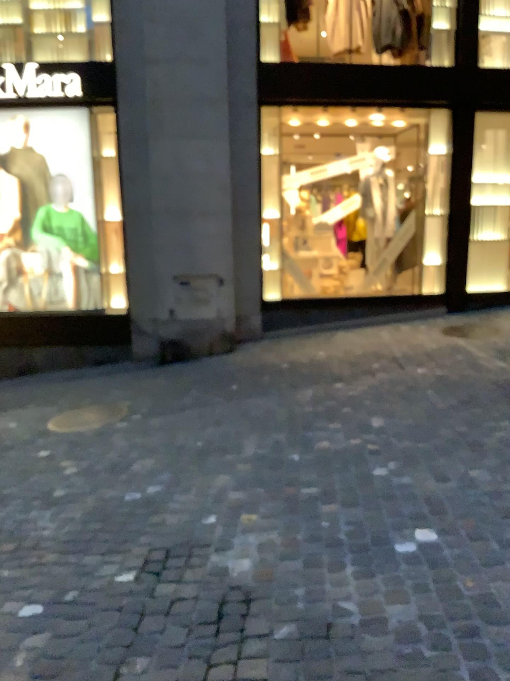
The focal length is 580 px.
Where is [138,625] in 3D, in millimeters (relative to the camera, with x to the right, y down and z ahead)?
(-432, 1087, 2152)

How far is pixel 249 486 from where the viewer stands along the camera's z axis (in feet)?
10.7

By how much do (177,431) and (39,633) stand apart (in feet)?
7.68

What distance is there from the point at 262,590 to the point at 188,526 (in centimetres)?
70

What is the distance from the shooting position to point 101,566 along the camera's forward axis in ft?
8.47

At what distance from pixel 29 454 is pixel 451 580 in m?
3.24

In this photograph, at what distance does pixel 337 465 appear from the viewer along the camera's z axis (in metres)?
3.43

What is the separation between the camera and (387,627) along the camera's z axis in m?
1.97

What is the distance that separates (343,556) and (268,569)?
32 centimetres

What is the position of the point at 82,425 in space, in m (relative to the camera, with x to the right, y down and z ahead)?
(-1.47, 0.79, 4.96)

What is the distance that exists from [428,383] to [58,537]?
3183 millimetres

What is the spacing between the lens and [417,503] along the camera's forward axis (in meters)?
2.82

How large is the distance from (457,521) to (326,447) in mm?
1251

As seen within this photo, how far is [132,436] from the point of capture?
4477 millimetres

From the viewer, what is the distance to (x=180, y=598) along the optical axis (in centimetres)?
228

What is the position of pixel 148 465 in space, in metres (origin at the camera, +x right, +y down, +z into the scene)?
(-0.69, 0.87, 3.80)

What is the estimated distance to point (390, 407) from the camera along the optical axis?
14.4ft

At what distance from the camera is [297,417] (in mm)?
4445
